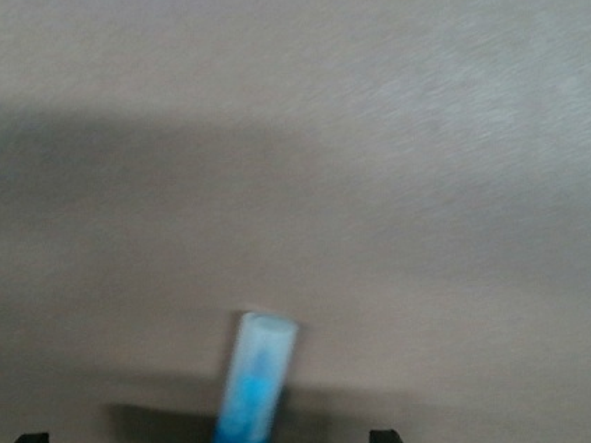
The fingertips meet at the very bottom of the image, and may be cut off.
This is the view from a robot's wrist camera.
Query: In the image, to point at the blue marker @ column 266, row 336, up or down for the end effector?
a. up
b. down
Result: a. up
Query: Which way to the blue marker @ column 266, row 336 from the tool tip, left or right?
a. right
b. left
Result: a. right
